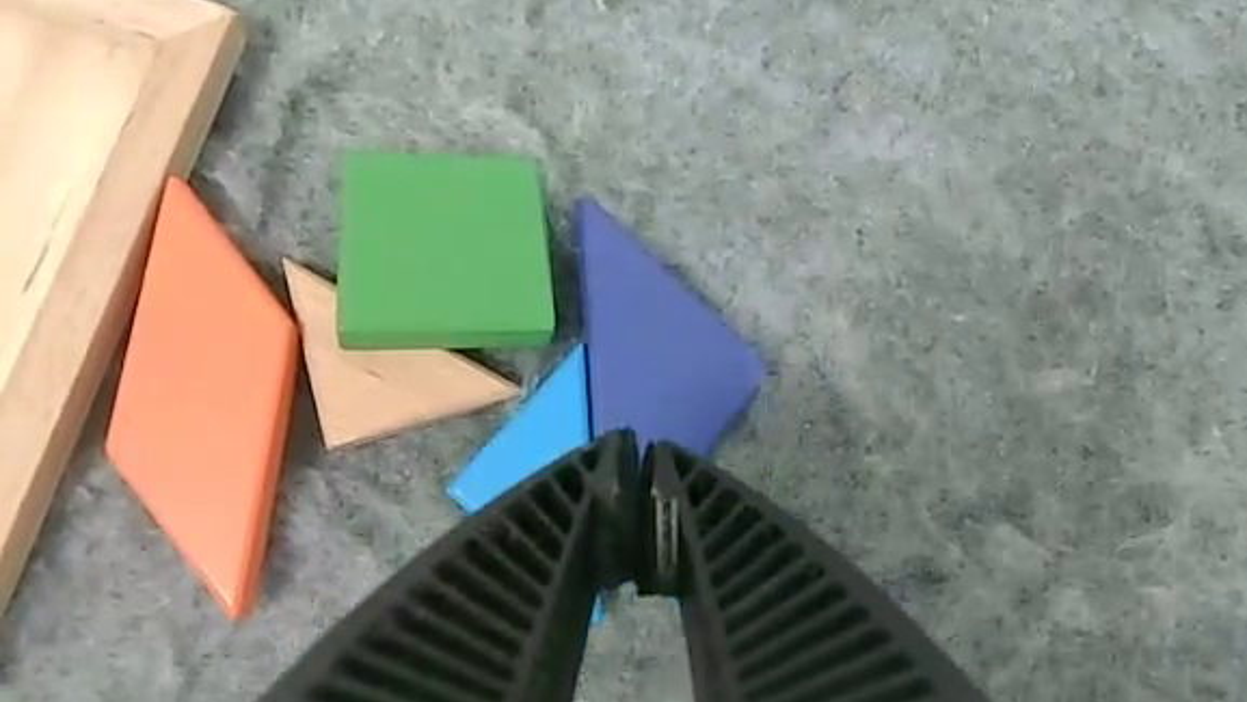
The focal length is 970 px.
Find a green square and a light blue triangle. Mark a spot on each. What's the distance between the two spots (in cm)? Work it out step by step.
Green square: pixel (444, 266), depth: about 16.6 cm
Light blue triangle: pixel (550, 426), depth: about 16.8 cm
Difference across the image: about 3.3 cm
Depth difference = 16.8 - 16.6 = 0.2 cm
Straight-line distance = sqrt(difference across the image^2 + depth difference^2) = sqrt(3.3^2 + 0.2^2) = 3.3 cm
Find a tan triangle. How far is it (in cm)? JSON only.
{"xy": [372, 394], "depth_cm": 16.6}
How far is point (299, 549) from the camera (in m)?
0.16
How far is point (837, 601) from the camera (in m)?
0.10
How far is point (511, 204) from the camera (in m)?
0.17
